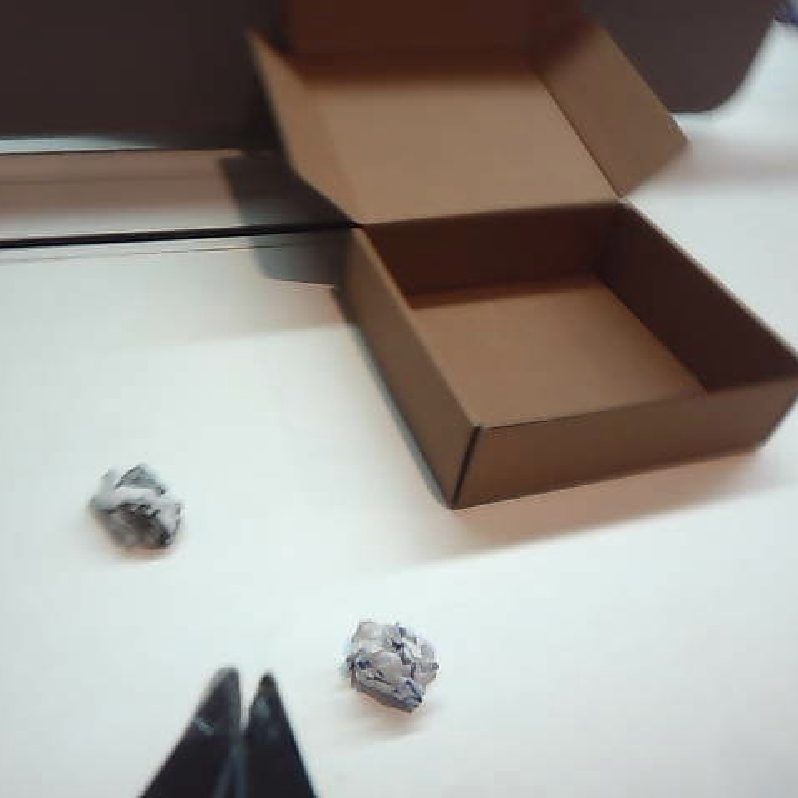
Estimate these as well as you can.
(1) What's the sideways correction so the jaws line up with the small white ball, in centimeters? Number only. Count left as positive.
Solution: -3.6
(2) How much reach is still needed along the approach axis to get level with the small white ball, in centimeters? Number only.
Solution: 15.4
